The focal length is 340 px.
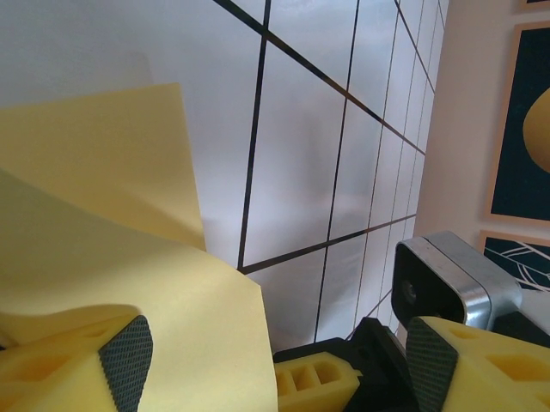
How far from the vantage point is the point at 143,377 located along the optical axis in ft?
0.30

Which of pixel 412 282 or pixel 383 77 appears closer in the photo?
pixel 412 282

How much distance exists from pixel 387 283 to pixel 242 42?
1.273 ft

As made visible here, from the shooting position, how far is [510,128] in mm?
565

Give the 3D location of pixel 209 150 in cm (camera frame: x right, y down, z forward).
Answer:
(-2.3, -2.0, 11.9)

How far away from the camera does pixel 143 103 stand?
9.4 centimetres

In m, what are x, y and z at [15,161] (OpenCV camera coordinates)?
(-0.053, -0.010, 0.070)

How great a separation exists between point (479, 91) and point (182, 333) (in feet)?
2.16

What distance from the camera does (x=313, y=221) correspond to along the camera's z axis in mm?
206

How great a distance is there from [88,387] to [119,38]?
3.18 inches

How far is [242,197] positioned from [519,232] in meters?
0.60

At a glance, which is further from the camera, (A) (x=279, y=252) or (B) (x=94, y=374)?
(A) (x=279, y=252)

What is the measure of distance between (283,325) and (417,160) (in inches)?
15.43

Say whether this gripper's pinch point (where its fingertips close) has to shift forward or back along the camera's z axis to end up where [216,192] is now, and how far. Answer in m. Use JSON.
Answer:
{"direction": "forward", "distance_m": 0.032}

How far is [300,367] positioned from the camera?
15.0cm

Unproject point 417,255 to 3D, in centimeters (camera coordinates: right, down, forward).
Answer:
(5.9, 1.9, 13.8)

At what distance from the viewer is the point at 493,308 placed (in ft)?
0.36

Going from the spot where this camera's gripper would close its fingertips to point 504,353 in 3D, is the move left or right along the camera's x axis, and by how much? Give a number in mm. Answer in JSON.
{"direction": "right", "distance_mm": 47}

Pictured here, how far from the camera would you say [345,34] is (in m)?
0.21

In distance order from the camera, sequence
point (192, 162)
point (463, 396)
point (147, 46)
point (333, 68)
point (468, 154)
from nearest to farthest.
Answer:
1. point (463, 396)
2. point (147, 46)
3. point (192, 162)
4. point (333, 68)
5. point (468, 154)

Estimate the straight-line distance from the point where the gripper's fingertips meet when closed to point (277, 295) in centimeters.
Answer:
8.7

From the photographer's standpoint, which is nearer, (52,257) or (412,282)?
(52,257)

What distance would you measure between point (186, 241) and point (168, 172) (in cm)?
2.4

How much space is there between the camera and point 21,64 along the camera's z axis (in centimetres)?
6.9

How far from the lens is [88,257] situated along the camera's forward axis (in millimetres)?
82

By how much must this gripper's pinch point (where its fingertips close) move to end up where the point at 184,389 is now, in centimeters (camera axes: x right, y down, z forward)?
(-3.0, 2.3, 1.3)

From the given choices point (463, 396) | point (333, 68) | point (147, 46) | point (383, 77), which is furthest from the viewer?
point (383, 77)
